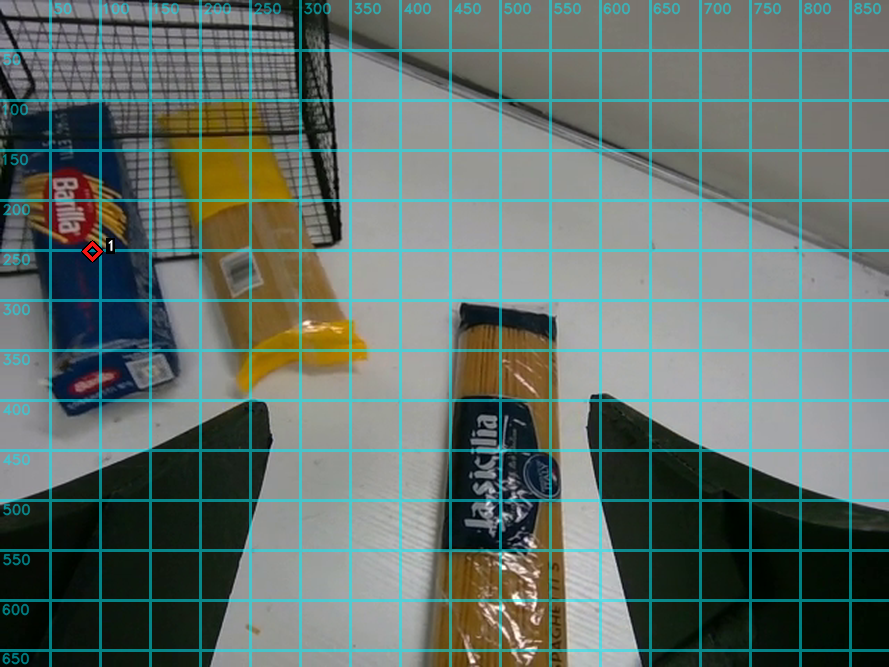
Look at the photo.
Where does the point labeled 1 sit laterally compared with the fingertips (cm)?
22.9cm to the left
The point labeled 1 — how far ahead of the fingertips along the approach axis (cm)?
19.6cm
